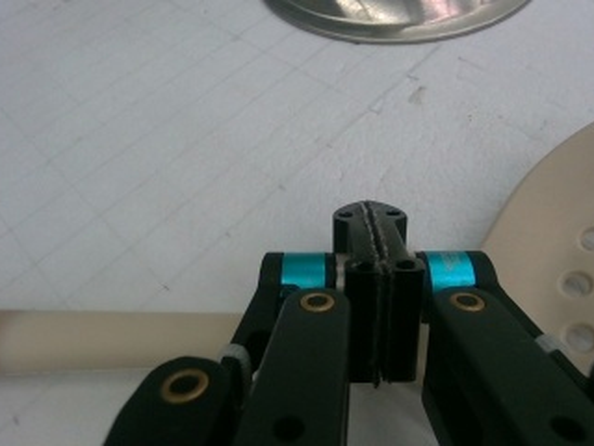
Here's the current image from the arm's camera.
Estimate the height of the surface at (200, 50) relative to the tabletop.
0.0 cm.
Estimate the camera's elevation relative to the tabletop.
10.7 cm.
